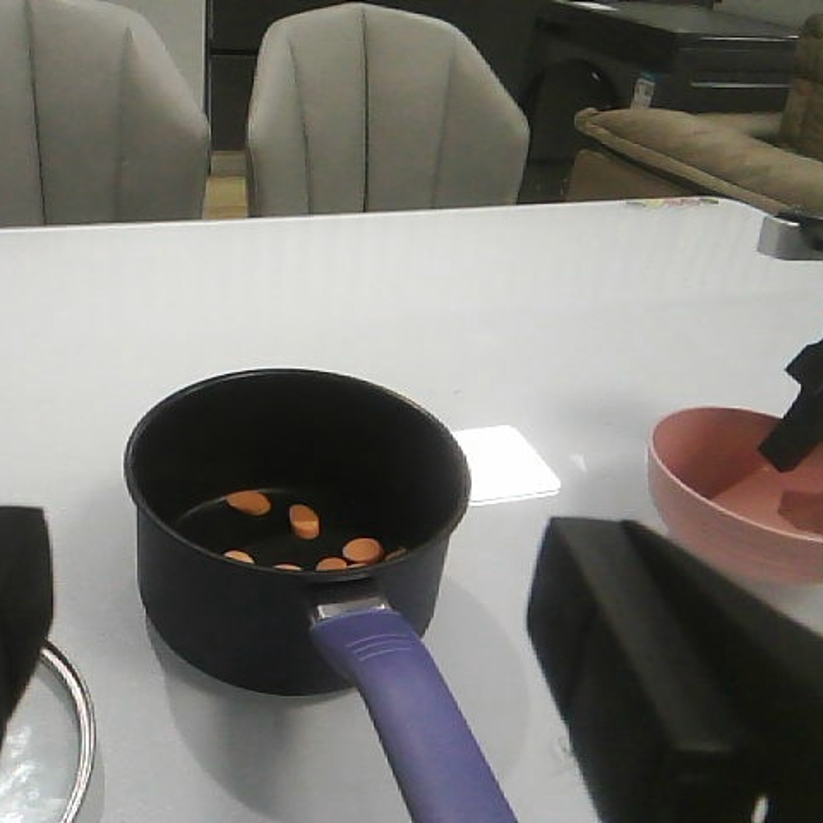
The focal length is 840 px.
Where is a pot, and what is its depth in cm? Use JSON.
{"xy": [333, 444], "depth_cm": 49.5}
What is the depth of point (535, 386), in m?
0.67
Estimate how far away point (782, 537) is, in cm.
42.6
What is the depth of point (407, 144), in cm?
140.2
